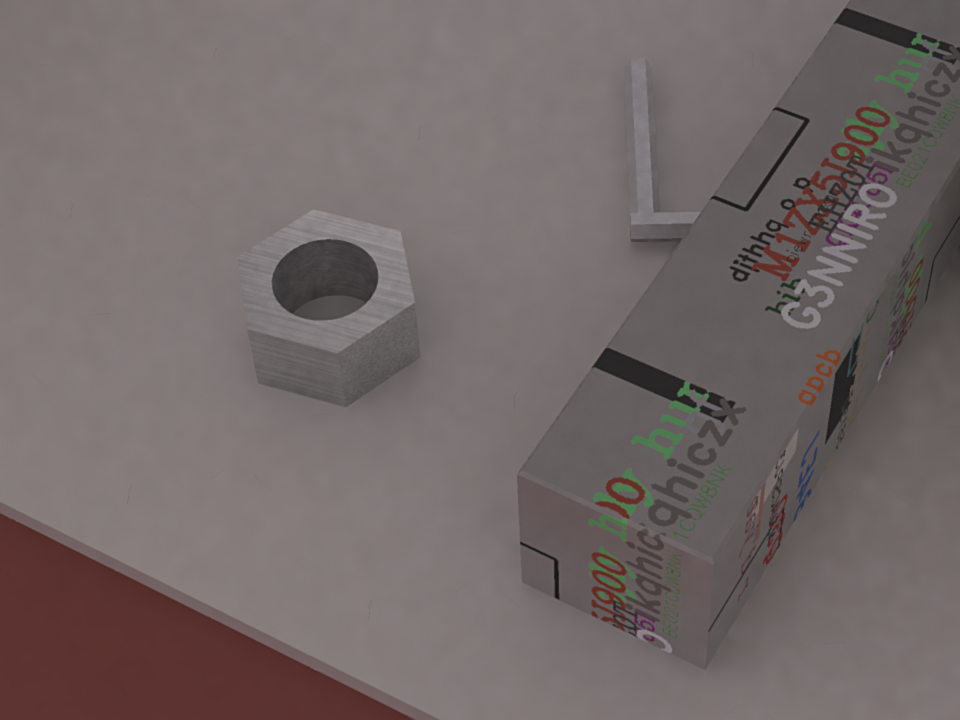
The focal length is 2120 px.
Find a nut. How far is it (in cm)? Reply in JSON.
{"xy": [324, 271], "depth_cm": 50.4}
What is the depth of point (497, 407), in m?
0.488
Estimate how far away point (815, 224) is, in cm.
46.3
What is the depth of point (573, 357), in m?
0.496
